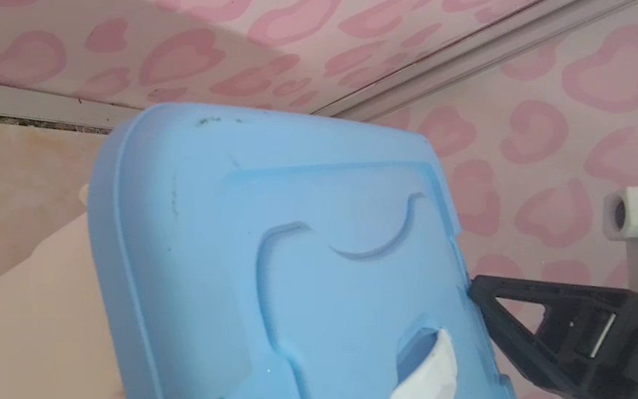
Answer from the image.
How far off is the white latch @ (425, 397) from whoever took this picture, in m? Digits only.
0.246

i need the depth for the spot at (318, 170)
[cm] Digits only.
22.4

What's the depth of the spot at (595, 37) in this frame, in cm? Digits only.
58.4

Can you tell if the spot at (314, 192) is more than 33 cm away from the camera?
No

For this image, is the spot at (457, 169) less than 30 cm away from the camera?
No

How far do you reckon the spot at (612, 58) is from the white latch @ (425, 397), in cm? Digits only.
44.3

